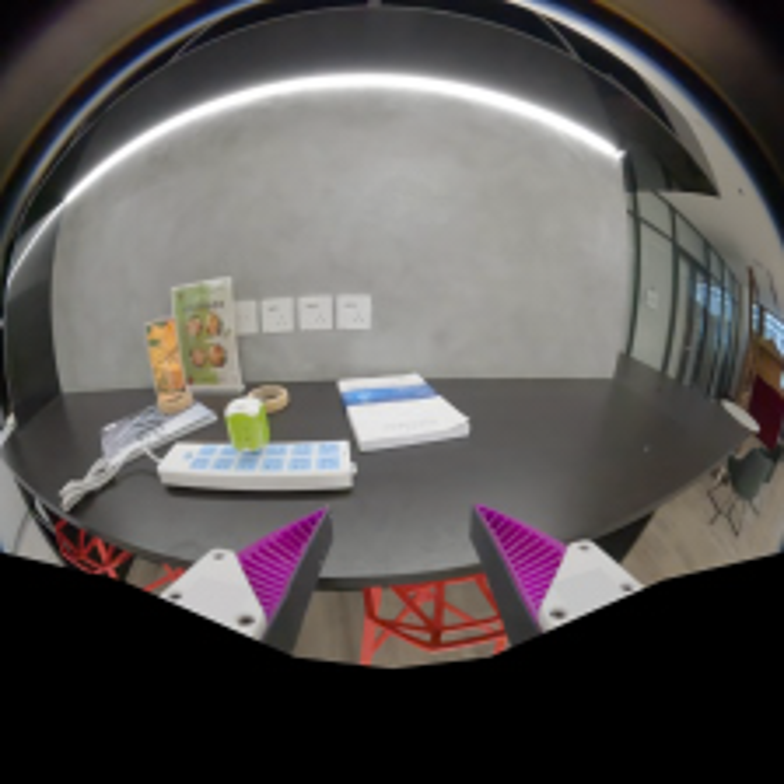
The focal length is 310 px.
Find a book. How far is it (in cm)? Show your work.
Position in the image: (404, 411)
Endpoints: (346, 415), (451, 408)
Apparent size = √((451 - 346)² + (415 - 408)²) = 105 px
True size ≈ 21.9 cm
Distance = focal length × true size / apparent size = 310 × 21.9 / 105 = 64.7 cm
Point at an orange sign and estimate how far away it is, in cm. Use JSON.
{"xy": [166, 355], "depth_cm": 57.2}
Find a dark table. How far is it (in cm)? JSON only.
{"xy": [526, 456], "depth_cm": 50.7}
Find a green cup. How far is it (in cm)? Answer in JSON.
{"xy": [246, 425], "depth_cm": 40.7}
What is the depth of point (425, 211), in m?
0.70
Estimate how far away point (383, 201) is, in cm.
67.7
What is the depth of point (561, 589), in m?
0.07
